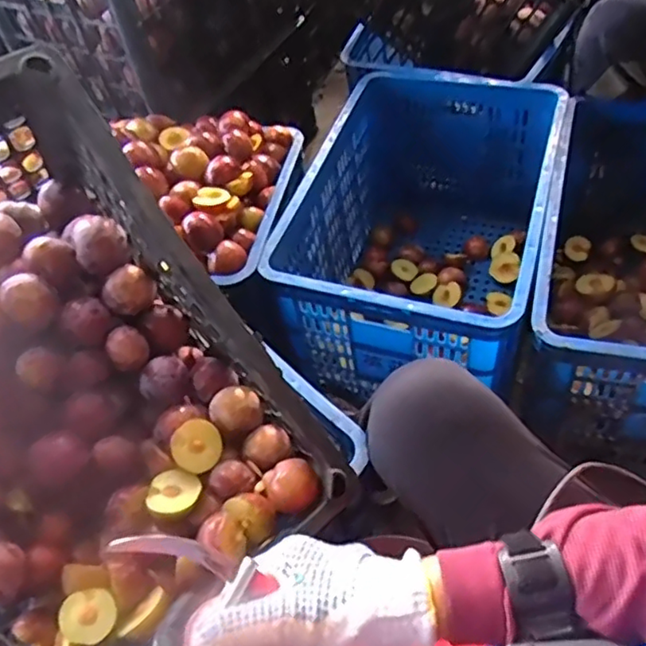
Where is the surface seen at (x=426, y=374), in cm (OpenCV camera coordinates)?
(9.0, 4.5, 52.0)

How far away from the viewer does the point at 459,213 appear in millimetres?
1301

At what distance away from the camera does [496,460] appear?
19.73 inches

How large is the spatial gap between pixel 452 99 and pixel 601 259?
41.8 cm

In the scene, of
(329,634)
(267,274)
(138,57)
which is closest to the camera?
(329,634)

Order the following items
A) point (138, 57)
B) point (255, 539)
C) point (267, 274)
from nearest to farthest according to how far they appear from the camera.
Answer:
1. point (255, 539)
2. point (267, 274)
3. point (138, 57)

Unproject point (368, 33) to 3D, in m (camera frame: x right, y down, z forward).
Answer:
(0.096, -0.586, 1.269)

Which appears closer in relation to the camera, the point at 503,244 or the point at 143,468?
the point at 143,468

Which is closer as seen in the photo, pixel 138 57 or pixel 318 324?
pixel 318 324

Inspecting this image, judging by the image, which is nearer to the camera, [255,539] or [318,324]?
[255,539]

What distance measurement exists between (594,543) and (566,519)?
24 mm

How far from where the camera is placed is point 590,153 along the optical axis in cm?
111.2

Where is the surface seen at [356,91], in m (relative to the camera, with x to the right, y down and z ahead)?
(0.064, -0.418, 1.130)

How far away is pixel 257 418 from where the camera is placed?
636 millimetres

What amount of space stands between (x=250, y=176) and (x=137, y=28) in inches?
12.22

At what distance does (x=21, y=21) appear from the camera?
3.645ft

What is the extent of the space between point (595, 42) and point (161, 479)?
884 millimetres

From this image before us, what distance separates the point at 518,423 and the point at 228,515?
28.4 centimetres

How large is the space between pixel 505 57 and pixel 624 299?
0.516 meters

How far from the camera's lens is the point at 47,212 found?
0.731 m

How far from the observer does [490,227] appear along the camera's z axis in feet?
4.239

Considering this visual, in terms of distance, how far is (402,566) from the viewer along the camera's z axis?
1.218 feet

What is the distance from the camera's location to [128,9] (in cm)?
97.9
